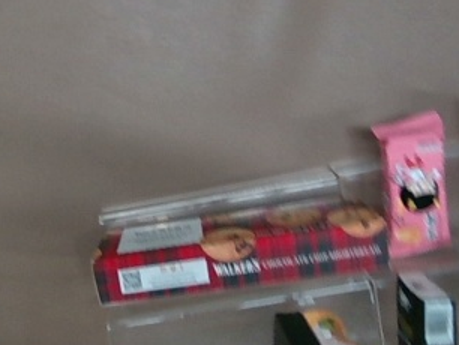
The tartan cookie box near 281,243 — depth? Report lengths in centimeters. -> 46.8
